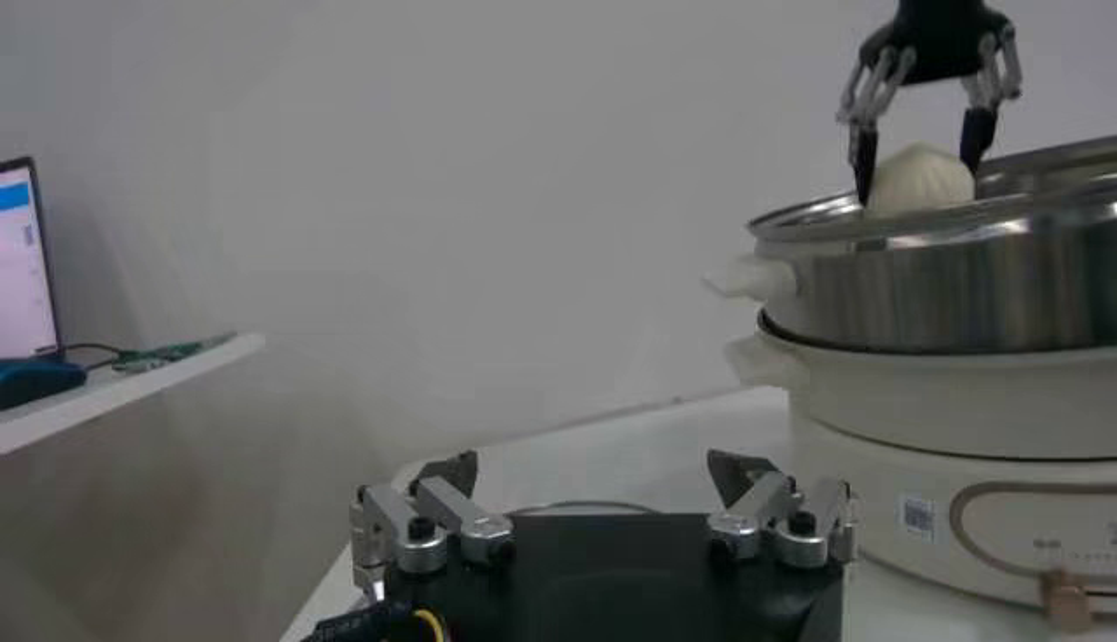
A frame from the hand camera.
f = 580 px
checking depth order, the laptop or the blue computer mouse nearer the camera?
The blue computer mouse.

